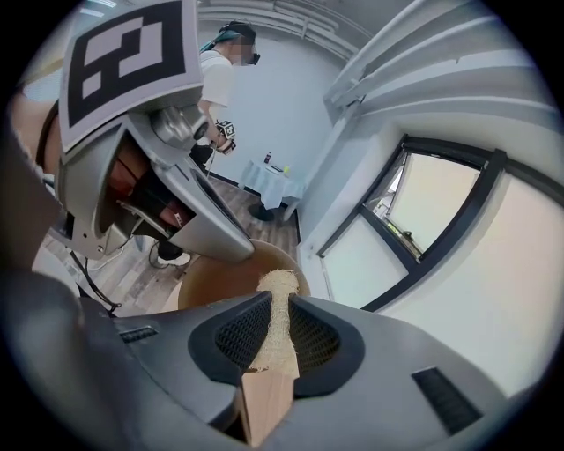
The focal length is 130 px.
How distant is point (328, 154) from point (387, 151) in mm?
797

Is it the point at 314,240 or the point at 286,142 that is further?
the point at 286,142

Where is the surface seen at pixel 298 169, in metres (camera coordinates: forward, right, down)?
(2.041, 0.252, -0.887)

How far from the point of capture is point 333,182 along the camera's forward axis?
1468mm

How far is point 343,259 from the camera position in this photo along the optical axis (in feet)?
4.242

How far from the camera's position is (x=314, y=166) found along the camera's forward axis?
171.6cm

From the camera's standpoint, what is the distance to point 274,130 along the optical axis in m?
1.778

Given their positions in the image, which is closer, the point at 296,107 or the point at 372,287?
the point at 372,287

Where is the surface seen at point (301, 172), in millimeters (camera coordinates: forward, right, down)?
(2057, 310, -849)

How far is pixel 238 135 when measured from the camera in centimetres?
182.9

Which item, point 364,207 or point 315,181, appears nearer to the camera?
point 364,207

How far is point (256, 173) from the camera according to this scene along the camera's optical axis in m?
1.411

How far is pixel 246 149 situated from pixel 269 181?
1028 mm

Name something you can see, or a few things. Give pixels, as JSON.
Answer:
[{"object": "brush", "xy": [275, 321]}, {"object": "bowl", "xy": [211, 285]}]

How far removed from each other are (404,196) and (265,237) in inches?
62.28

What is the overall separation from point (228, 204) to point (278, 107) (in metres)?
1.623

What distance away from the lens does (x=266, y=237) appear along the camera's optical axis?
1639 mm

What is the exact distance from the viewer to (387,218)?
1.214 m
